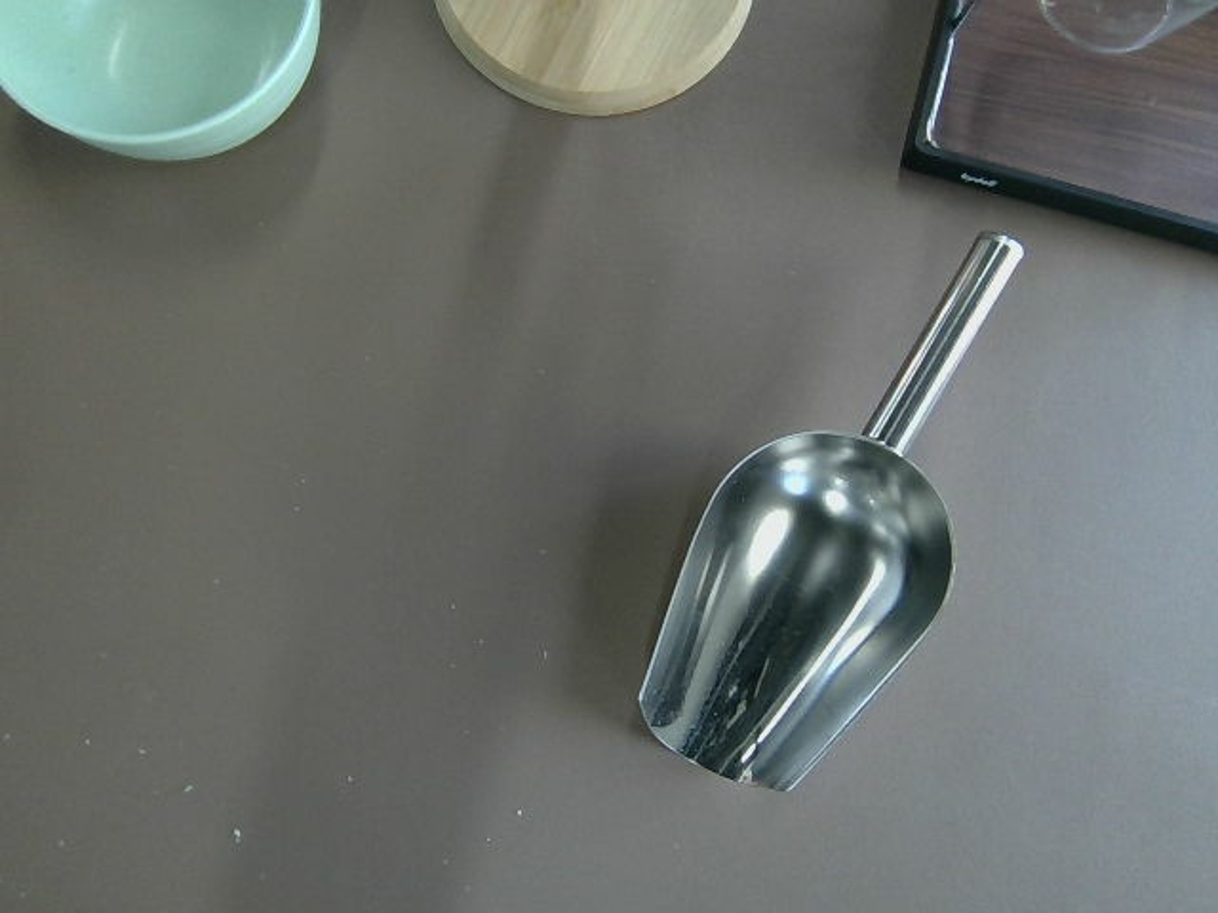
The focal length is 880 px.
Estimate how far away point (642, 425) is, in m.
0.38
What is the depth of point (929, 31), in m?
0.41
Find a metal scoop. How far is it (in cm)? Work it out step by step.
Position in the image: (800, 609)
Opposite edges: (695, 762), (1019, 244)
Size in pixels = sqrt((1019 - 695)**2 + (762 - 244)**2) = 611 px
Actual size ~ 23.5 cm
Depth = focal length * actual size / size in pixels = 880 * 23.5 / 611 = 33.8 cm
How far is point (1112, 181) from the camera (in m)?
0.39
